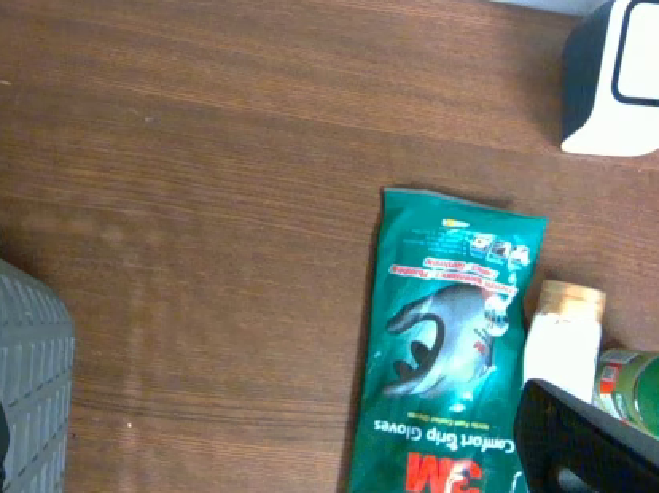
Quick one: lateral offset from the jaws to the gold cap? right by 9.7 inches
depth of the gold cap 16.3 inches
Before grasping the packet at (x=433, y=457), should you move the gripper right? yes
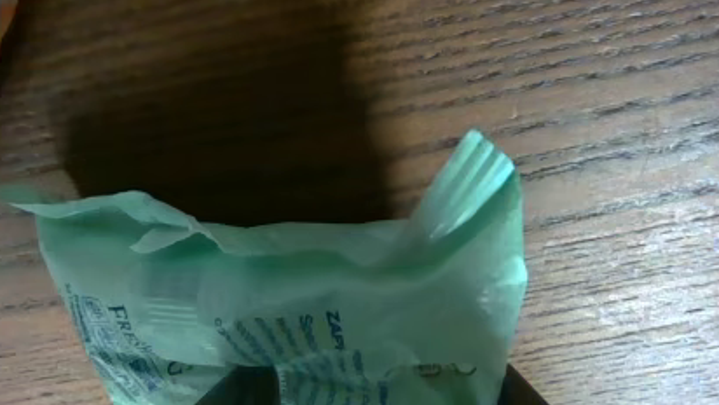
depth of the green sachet 3.1 inches
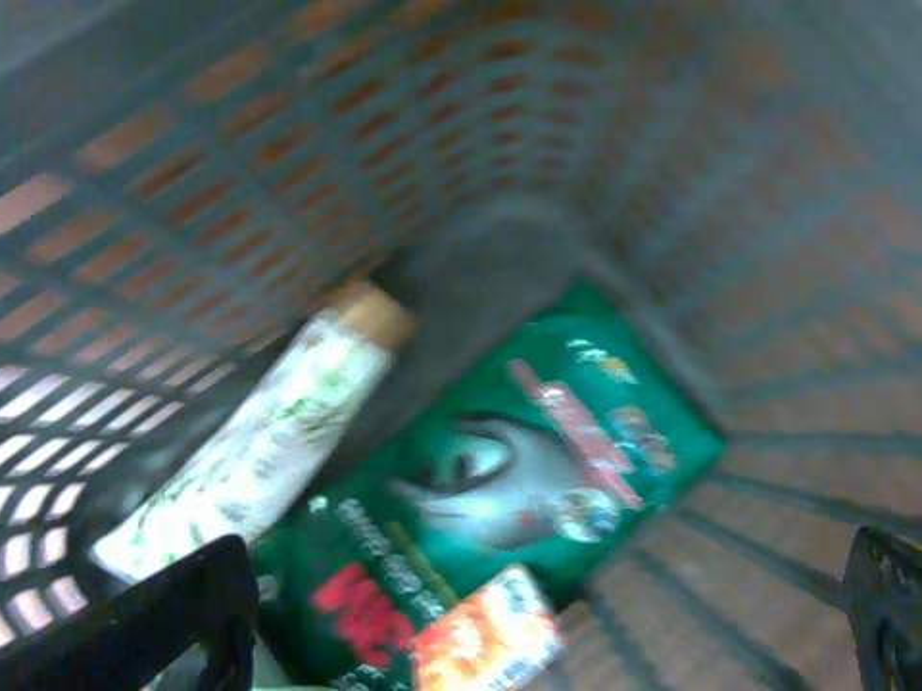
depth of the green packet 14.7 inches
